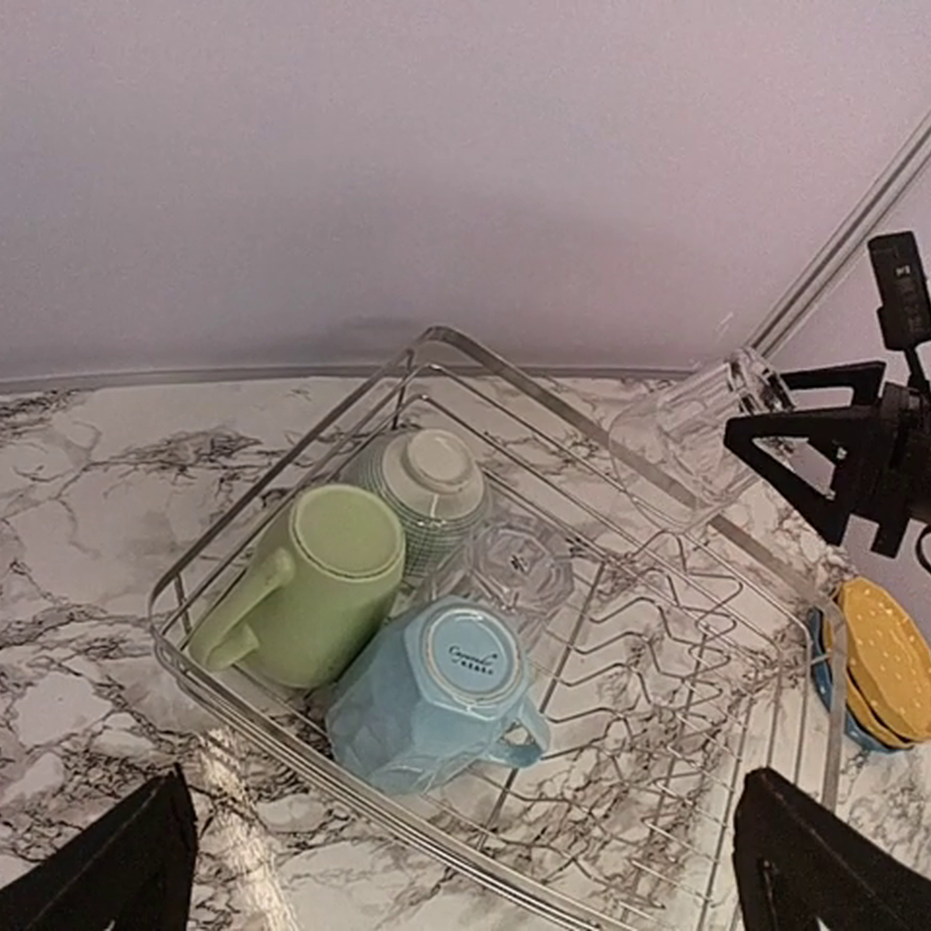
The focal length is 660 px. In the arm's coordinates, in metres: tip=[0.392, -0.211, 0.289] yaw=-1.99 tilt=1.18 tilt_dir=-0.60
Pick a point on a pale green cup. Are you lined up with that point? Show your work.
Pale green cup: pixel (317, 590)
Spot straight below the gripper: (251, 898)
Error right in the picture ≈ 0.000 m
Error up in the picture ≈ 0.131 m
Picture right, in the arm's axes = (cos(yaw), sin(yaw)) = (cos(-1.99), sin(-1.99)) = (-0.407, -0.913)
Picture up, in the arm's axes = (-sin(yaw), cos(yaw)) = (0.913, -0.407)
Move = error right × picture right + error up × picture up = 0.000 × (-0.407, -0.913) + 0.131 × (0.913, -0.407) = (0.120, -0.053) m
Target = tip + move = (0.392, -0.211) + (0.120, -0.053) = (0.512, -0.264) m
Length of the move = √(0.120² + (-0.053)²) = 0.131 m
Lined up (within 0.02 m)? 0.131 ≥ 0.02, so no
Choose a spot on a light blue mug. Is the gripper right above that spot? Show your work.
Light blue mug: pixel (433, 697)
Spot straight below the gripper: (251, 898)
Error right in the picture ≈ 0.051 m
Error up in the picture ≈ 0.083 m
Picture right, in the arm's axes = (cos(yaw), sin(yaw)) = (cos(-1.99), sin(-1.99)) = (-0.407, -0.913)
Picture up, in the arm's axes = (-sin(yaw), cos(yaw)) = (0.913, -0.407)
Move = error right × picture right + error up × picture up = 0.051 × (-0.407, -0.913) + 0.083 × (0.913, -0.407) = (0.055, -0.080) m
Target = tip + move = (0.392, -0.211) + (0.055, -0.080) = (0.447, -0.291) m
Length of the move = √(0.055² + (-0.080)²) = 0.097 m
Lined up (within 0.02 m)? 0.097 ≥ 0.02, so no
